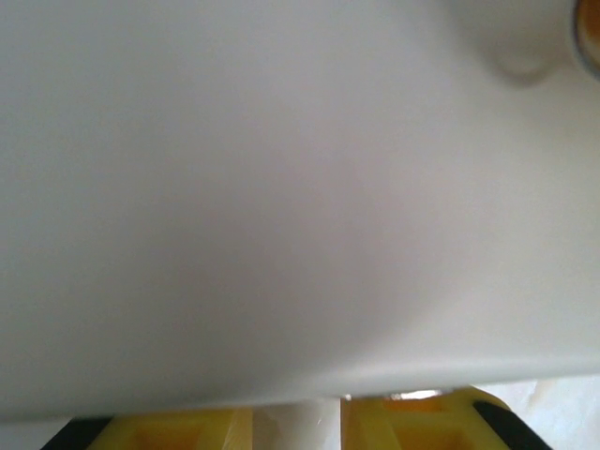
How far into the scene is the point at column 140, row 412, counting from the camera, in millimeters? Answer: 63 mm
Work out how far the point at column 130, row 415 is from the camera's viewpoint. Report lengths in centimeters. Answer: 6.1 cm
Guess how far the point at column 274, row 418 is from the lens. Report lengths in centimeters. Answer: 10.6 cm
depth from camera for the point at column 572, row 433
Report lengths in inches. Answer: 5.0 in
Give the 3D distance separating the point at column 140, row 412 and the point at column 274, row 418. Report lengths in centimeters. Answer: 5.3 cm
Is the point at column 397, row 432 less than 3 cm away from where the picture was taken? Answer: No
